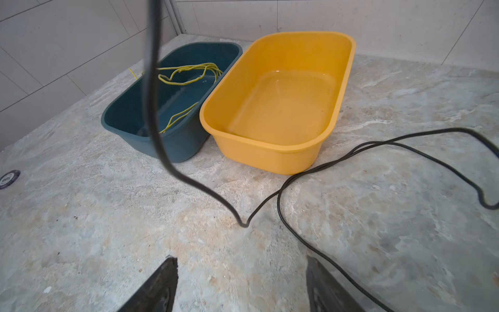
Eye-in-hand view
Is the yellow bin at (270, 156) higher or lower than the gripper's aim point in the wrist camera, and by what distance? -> About 0.01m up.
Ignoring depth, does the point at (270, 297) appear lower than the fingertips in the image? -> Yes.
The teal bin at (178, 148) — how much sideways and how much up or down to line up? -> The offset is 0.08m left and 0.00m up.
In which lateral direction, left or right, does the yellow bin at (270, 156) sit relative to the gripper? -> The yellow bin at (270, 156)? right.
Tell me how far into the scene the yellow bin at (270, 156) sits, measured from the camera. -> Roughly 0.19m from the viewpoint.
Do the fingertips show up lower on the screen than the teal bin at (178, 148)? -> Yes.
